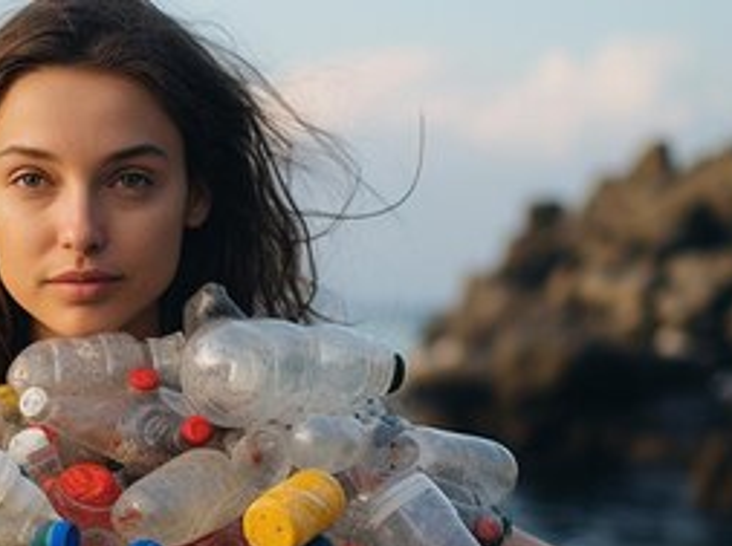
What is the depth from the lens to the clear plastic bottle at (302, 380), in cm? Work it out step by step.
Edges: (179, 373), (397, 373)
Actual size across the view ≈ 32.2 cm
Apparent size = 397 - 179 = 218 px
Focal length ≈ 2170 px
Depth = focal length * actual size / apparent size = 2170 * 32.2 / 218 = 320.5 cm
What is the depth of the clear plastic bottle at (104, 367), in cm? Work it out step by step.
Edges: (11, 365), (178, 365)
Actual size across the view ≈ 25.4 cm
Apparent size = 178 - 11 = 167 px
Depth = focal length * actual size / apparent size = 2170 * 25.4 / 167 = 330.0 cm
